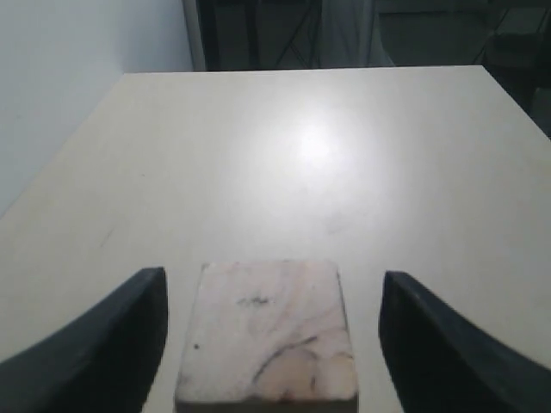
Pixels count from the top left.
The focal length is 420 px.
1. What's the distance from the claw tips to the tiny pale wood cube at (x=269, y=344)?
2.2 centimeters
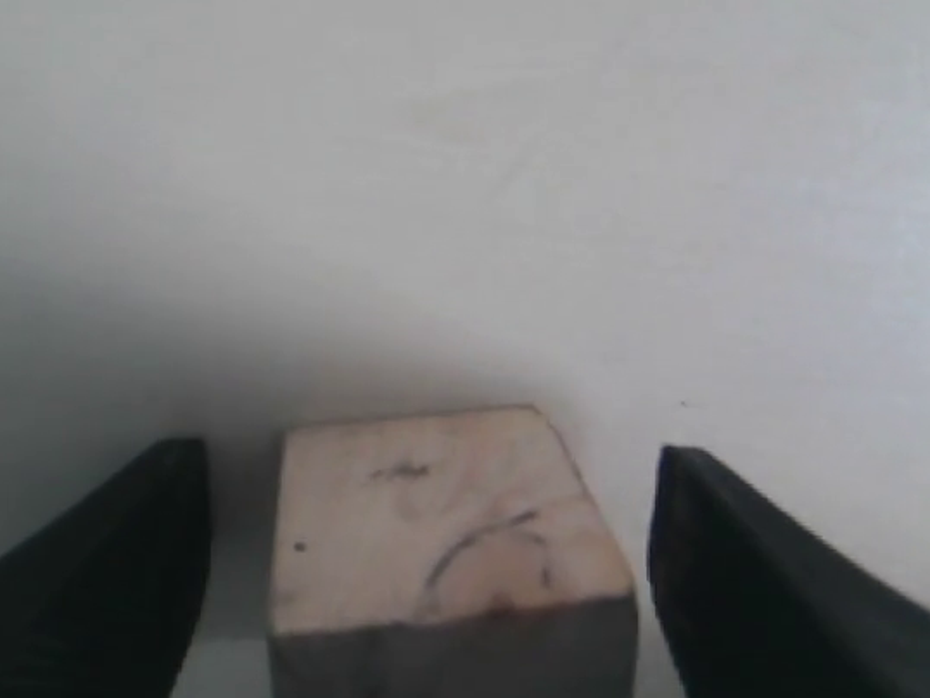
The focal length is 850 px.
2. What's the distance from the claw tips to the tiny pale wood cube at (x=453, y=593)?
2.9 centimeters
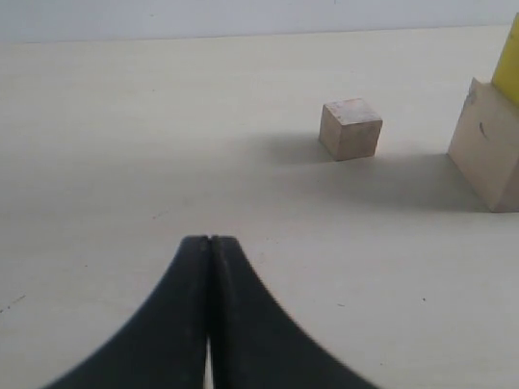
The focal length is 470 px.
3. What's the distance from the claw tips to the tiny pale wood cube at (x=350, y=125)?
32.4 centimeters
